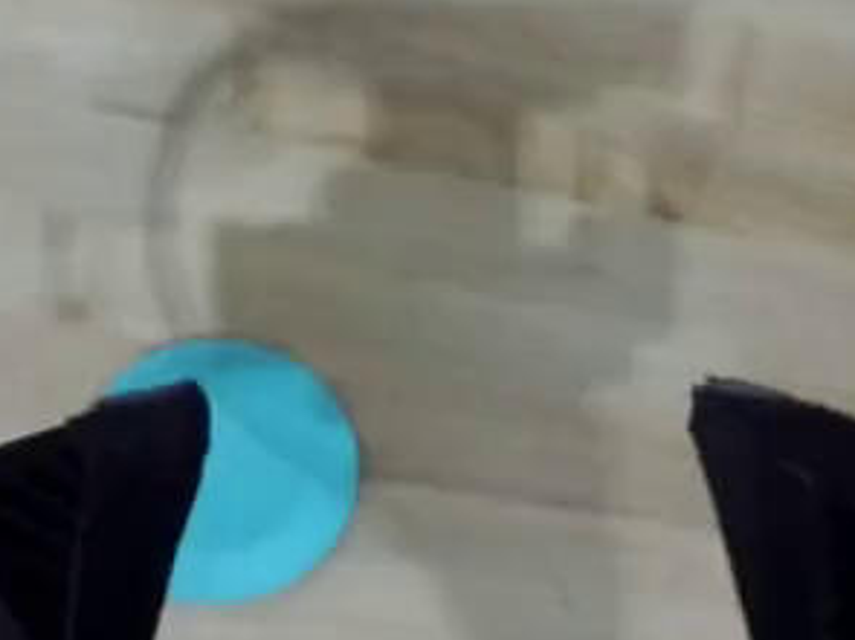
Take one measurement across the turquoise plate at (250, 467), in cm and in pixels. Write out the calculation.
Physical span ~ 11.3 cm
Edges: (208, 340), (284, 589)
Apparent span = sqrt((284 - 208)**2 + (589 - 340)**2) = 260 px
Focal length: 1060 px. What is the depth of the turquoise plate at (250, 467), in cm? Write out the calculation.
Depth = focal length * physical span / apparent span = 1060 * 11.3 / 260 = 46.1 cm
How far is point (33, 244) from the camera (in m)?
0.42
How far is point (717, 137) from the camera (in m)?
0.46
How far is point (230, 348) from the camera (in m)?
0.43
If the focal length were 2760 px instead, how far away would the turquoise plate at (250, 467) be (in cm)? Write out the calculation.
Depth = focal length * physical span / apparent span = 2760 * 11.3 / 260 = 120.0 cm
